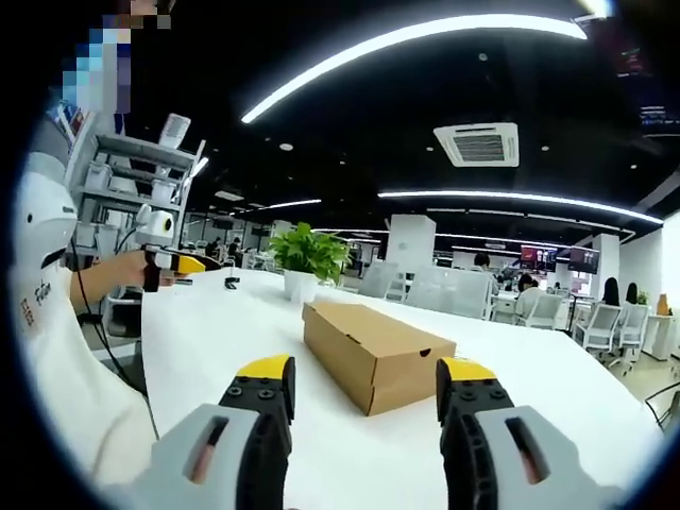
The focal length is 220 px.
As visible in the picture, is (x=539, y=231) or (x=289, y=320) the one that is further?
(x=539, y=231)

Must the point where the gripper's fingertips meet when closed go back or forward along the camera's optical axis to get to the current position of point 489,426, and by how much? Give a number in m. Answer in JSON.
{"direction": "back", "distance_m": 0.082}

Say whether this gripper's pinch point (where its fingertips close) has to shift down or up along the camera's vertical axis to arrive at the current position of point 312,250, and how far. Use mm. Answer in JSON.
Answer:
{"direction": "up", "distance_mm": 92}

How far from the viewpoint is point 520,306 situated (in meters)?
2.17

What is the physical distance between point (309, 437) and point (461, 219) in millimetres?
5743

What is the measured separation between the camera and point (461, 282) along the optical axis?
3.804 ft

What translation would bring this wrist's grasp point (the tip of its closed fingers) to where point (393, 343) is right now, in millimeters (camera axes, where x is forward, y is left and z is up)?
(166, -38, -62)

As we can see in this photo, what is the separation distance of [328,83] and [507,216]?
16.285 feet

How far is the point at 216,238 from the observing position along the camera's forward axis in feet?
15.95

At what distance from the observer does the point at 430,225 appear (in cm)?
554.3

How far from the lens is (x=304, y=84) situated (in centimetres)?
167.2

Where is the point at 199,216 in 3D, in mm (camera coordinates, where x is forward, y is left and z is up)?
(4716, 4169, 1131)

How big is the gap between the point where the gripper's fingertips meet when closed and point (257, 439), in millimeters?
93

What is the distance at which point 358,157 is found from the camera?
11.181 feet

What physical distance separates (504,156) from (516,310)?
1910mm

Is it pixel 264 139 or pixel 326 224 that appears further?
pixel 326 224

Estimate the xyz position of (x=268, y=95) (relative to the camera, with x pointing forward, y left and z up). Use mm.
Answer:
(1809, 981, 1794)

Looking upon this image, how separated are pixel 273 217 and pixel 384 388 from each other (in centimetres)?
558.6

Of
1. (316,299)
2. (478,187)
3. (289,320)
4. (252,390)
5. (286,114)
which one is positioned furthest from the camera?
(478,187)

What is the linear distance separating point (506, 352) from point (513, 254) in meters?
5.21

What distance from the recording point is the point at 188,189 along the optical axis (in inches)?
67.41

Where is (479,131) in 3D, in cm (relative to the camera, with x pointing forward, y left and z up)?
(183.2, -128.8, 135.9)

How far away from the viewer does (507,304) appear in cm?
239.3

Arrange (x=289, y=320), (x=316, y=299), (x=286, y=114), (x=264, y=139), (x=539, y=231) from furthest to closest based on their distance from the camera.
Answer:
(x=539, y=231)
(x=264, y=139)
(x=286, y=114)
(x=316, y=299)
(x=289, y=320)

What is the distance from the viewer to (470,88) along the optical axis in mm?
1514

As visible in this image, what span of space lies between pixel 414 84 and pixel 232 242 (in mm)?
5124

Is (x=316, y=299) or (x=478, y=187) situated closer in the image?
(x=316, y=299)
